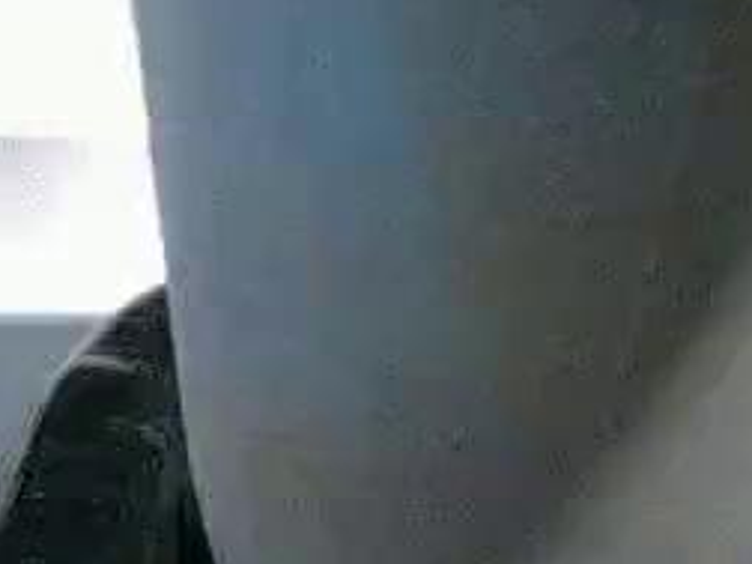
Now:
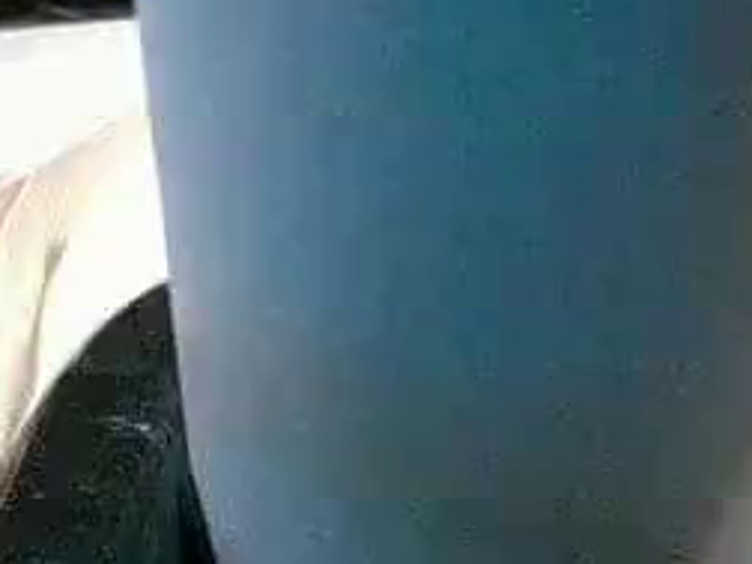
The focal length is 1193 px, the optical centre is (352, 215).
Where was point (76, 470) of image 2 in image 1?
on the gripper
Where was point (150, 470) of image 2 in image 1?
on the gripper
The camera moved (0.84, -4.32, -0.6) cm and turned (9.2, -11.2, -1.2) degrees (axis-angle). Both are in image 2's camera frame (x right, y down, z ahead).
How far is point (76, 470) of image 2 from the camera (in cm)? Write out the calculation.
Same point in image 1: it moves with the camera, so can't triangulate
Estimated depth: about 6.8 cm
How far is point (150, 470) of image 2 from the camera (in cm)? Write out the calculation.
Same point in image 1: it moves with the camera, so can't triangulate
Estimated depth: about 6.8 cm
